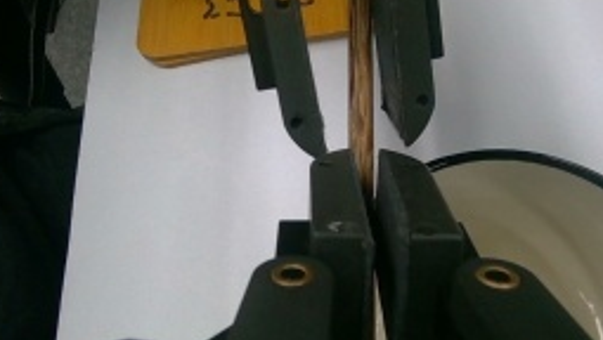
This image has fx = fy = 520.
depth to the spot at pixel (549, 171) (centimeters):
13.3
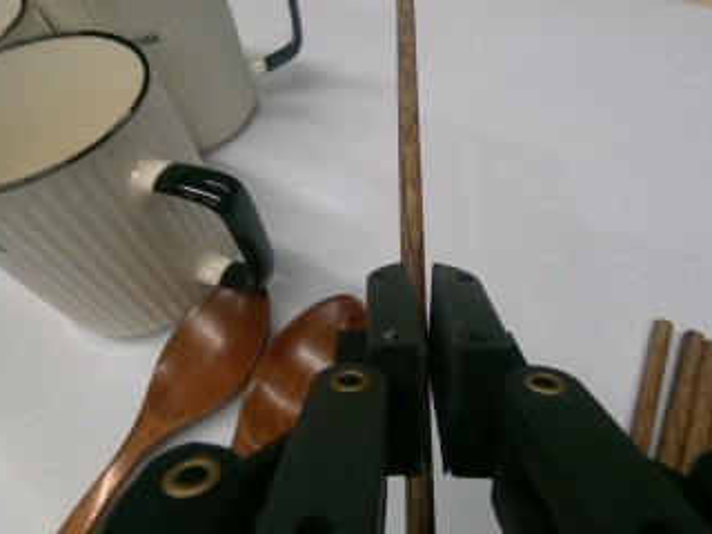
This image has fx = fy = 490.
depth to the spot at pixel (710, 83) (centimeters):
27.0
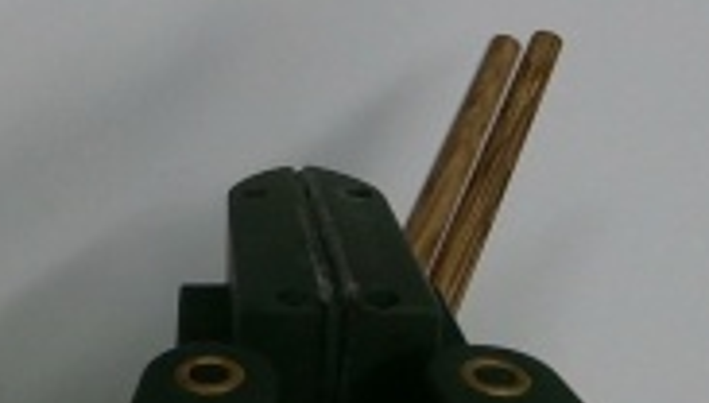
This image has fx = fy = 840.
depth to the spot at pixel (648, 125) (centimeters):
19.7
